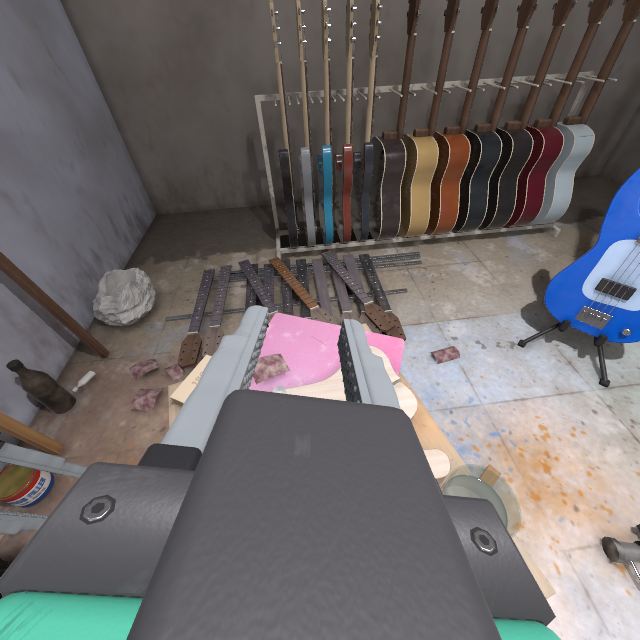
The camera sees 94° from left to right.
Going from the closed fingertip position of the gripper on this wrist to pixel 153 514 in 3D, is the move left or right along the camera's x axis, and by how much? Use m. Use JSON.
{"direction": "left", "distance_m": 0.019}

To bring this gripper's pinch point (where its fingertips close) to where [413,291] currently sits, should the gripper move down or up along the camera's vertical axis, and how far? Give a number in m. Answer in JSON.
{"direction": "up", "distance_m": 0.142}

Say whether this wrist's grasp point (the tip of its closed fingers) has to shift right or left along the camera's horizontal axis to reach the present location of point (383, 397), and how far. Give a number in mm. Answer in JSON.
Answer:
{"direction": "right", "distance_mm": 31}

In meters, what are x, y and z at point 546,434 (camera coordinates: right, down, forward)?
(0.709, 0.359, 0.936)

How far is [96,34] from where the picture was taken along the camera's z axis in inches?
59.45

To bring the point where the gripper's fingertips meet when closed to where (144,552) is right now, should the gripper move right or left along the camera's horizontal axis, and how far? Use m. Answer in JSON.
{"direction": "left", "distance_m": 0.017}

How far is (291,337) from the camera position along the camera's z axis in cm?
77.5

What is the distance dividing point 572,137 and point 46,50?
239.0 cm

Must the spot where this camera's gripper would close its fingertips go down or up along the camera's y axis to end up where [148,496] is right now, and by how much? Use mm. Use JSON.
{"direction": "down", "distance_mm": 27}

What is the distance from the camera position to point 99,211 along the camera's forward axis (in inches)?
60.33

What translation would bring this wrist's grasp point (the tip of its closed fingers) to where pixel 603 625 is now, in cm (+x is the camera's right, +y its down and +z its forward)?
(61.9, 65.3, 47.4)

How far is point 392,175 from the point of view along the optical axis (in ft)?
4.602

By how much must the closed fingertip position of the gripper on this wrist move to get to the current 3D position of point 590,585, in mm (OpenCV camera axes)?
(632, 608, 520)

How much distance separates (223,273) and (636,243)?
161.5 cm

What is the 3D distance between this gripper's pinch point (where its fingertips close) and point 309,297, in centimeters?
119.2

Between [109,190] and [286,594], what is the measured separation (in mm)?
2111

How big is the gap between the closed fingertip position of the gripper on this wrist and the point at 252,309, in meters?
0.031

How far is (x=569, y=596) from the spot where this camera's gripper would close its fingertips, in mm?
987

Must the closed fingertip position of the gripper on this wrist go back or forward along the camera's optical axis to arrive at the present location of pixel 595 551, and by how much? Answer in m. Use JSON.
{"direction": "forward", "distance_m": 0.562}

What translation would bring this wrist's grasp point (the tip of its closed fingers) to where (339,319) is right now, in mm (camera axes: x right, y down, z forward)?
(96, -6, 1165)
